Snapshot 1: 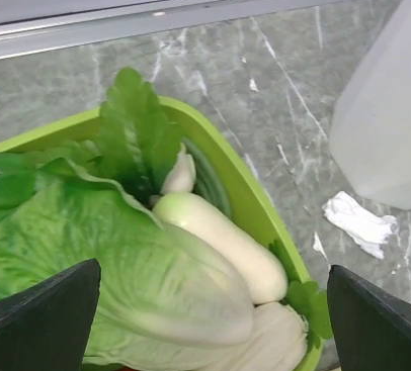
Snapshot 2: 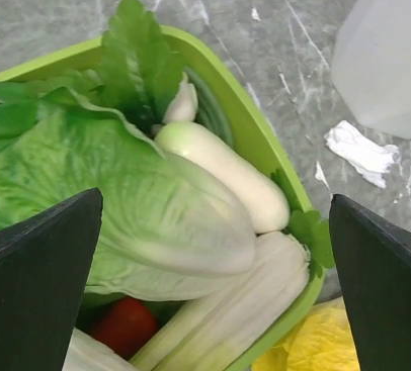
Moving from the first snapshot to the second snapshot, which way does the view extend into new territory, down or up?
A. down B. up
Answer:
A
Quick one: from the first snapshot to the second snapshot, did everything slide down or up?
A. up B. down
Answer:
A
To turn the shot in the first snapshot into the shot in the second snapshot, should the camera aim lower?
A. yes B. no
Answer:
A
